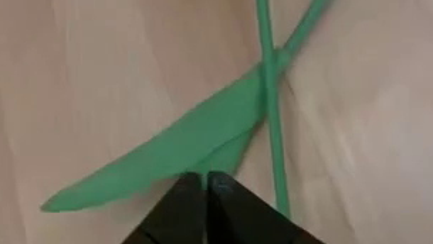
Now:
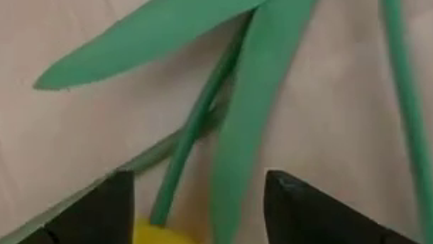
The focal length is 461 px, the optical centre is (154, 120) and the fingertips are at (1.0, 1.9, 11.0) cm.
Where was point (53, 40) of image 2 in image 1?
[64, 174]
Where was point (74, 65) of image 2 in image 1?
[71, 195]
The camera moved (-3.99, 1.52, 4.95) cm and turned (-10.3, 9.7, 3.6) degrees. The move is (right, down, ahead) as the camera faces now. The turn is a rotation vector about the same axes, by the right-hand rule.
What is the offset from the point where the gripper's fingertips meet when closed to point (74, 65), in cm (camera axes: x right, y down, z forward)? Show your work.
Same point in image 1: (71, 195)
Lens distortion: small
Without the rotation = (71, 195) rotated by (10.3, -9.7, -3.6) degrees = (-9, 121)
Parallax in x = -9 - 74 = -83 px
Pixels from centre = -9 - 154 = -163 px
Depth = (focal length · move right - pixels from centre · move ahead) / parallax = (461 · (-3.99) - (-163) · 4.95) / (-83) = (-1839.39 - (-806.85)) / (-83) = -1032.54 / (-83) = 12.4 cm
Right of the camera = (x - centre x) · depth / focal length = (74 - 154) · 12.4 / 461 = -2.2 cm
Down from the camera = (y - centre y) · depth / focal length = (65 - 120) · 12.4 / 461 = -1.5 cm
Offset = (right, down, depth) - fingertips = (-2.2, -1.5, 12.4) - (1.0, 1.9, 11.0) = (-3.2, -3.4, 1.4) cm
Between the fingers? no
